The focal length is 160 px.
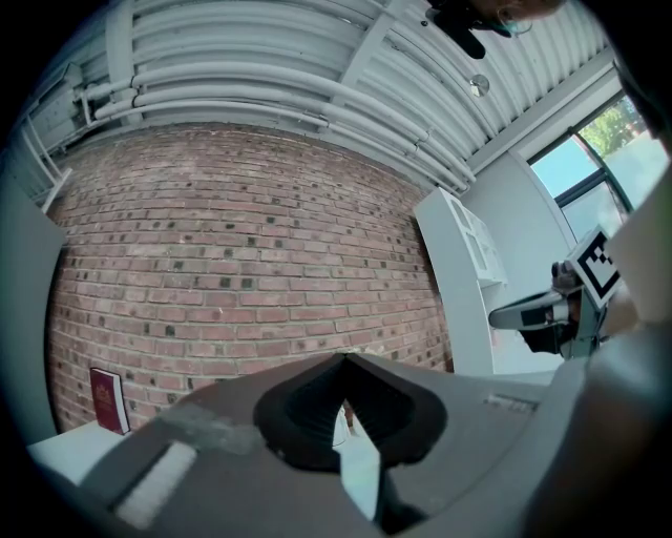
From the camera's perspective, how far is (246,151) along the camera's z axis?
0.724 metres

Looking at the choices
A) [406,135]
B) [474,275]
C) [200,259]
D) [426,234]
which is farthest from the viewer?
[406,135]

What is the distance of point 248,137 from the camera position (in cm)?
77.3

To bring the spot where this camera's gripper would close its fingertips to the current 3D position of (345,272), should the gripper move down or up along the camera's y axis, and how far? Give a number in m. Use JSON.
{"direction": "up", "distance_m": 0.050}

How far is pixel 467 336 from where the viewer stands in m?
0.687

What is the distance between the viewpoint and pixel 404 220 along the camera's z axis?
1.089 m

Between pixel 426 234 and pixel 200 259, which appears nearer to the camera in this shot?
pixel 200 259

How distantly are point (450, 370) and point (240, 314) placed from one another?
3.956 ft

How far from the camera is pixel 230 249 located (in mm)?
539

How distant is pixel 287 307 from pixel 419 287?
2.499 ft

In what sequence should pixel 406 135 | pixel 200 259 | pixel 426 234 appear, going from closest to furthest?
1. pixel 200 259
2. pixel 426 234
3. pixel 406 135

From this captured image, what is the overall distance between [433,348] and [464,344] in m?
0.181

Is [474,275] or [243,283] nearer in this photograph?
[243,283]

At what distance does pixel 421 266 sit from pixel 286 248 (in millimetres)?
841

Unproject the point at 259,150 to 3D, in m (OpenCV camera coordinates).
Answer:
(-0.487, -0.741, 0.768)

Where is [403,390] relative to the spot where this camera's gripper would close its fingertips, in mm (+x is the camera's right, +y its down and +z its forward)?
(20, -2, -53)

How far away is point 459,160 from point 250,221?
236.1cm

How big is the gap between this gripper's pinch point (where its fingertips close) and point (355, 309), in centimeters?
58.0

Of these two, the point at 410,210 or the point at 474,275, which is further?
the point at 410,210

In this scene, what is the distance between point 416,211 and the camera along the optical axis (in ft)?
3.486

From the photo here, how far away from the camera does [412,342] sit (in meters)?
0.744

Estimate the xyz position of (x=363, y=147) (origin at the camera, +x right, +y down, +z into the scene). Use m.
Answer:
(0.212, -1.097, 1.179)

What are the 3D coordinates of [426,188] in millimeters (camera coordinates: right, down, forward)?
(1003, -961, 1570)

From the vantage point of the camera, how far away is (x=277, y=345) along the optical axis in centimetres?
50.3

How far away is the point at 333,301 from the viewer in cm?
64.8

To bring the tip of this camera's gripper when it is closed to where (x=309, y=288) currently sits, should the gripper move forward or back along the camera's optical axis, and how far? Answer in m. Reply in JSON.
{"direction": "forward", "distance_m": 0.514}

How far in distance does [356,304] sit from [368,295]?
0.076m
